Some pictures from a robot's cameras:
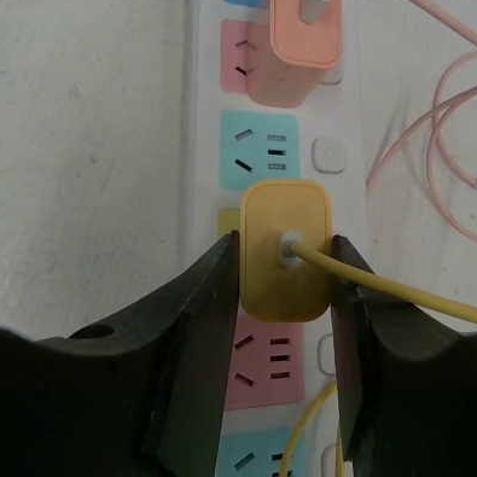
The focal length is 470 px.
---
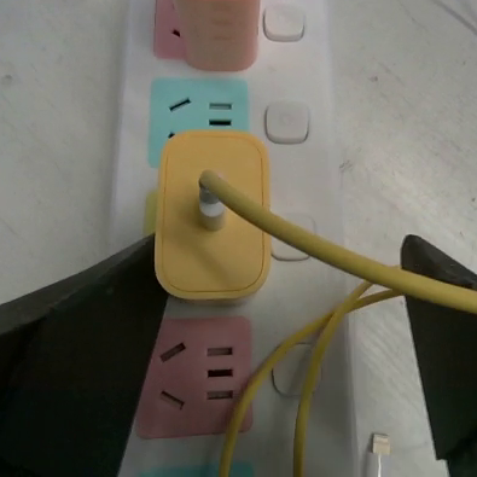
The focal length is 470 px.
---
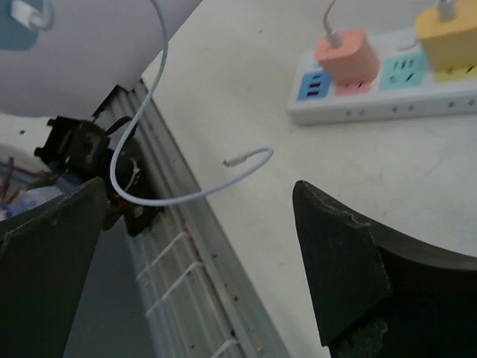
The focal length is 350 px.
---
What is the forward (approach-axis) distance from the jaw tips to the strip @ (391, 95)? 13.8 cm
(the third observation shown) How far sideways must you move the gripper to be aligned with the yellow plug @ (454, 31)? 16.8 cm right
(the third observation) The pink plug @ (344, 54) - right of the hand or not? yes
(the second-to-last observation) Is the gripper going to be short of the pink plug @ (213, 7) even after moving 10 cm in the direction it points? no
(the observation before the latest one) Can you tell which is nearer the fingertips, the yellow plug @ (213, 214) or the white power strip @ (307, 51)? the yellow plug
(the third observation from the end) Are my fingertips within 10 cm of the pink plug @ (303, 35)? yes
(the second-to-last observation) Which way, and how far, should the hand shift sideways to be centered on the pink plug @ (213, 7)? 2.1 cm left
